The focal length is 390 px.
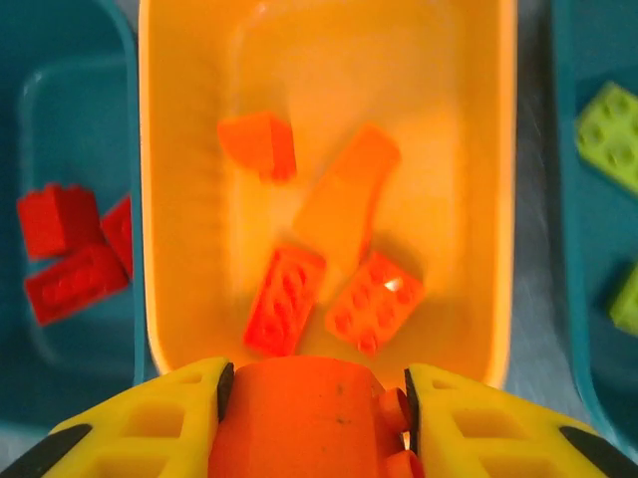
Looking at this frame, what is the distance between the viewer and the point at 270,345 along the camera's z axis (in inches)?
8.95

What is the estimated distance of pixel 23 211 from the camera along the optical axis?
0.819 ft

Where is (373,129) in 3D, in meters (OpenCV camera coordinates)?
(0.024, -0.052, 0.190)

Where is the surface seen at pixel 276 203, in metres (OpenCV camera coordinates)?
(-0.028, -0.019, 0.235)

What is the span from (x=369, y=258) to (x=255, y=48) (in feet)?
0.471

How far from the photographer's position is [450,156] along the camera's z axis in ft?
0.685

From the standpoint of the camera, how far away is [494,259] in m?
0.158

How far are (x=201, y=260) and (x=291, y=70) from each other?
0.123 metres

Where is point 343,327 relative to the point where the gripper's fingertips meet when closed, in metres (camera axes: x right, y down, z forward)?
(0.011, 0.014, 0.117)

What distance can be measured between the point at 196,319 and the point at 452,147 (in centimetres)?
16.7

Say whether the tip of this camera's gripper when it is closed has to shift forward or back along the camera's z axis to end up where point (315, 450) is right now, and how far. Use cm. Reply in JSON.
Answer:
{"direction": "back", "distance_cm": 3.0}

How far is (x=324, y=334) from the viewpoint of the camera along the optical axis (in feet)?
0.758

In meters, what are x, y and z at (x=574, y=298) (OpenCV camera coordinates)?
(0.092, 0.023, 0.141)

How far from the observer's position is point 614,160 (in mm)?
182

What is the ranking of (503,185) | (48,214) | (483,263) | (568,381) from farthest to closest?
(48,214), (568,381), (483,263), (503,185)

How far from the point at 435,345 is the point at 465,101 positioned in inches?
5.20

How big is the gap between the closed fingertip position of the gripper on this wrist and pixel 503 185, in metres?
0.105

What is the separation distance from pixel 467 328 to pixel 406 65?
0.145 m

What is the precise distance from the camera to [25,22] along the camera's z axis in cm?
23.0

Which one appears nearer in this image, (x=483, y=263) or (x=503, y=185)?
(x=503, y=185)

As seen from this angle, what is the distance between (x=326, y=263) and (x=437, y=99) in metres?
0.109

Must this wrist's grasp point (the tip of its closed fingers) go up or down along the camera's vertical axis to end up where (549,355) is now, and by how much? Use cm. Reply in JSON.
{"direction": "down", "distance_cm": 2.8}

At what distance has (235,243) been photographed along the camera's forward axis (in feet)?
0.780

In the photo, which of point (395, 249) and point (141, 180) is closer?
point (141, 180)

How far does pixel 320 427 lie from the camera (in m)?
0.066

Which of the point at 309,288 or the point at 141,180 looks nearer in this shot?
the point at 141,180

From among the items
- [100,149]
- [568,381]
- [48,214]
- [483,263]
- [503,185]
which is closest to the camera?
[503,185]
